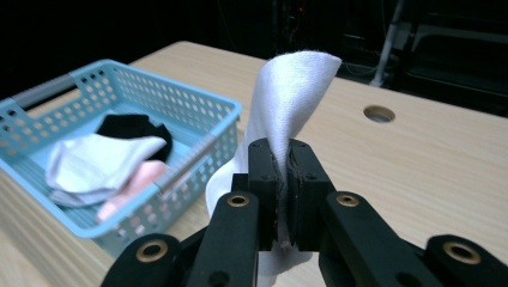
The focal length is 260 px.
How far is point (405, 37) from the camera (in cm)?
139.7
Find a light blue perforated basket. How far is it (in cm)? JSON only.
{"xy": [120, 90], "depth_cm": 46.1}
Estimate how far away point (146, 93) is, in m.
0.421
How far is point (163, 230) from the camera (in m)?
0.280
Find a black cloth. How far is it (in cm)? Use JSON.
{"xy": [126, 127], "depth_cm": 40.4}
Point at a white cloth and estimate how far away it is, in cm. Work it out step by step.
Position in the image: (94, 162)
Edge pixels: (45, 179), (151, 155)
Apparent size = sqrt((151 - 45)^2 + (179 - 155)^2) = 109 px
Real size ≈ 13.1 cm
Distance = focal length * real size / apparent size = 260 * 13.1 / 109 = 31.2 cm
